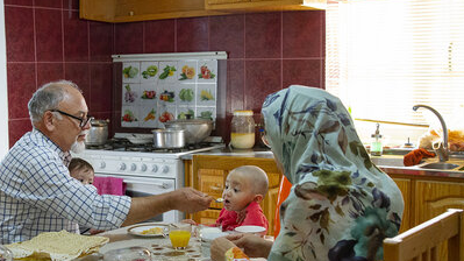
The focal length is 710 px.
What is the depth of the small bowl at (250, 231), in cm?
232.4
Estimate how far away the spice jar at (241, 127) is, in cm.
442.2
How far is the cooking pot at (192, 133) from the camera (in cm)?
455.5
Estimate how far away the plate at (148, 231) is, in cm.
261.3
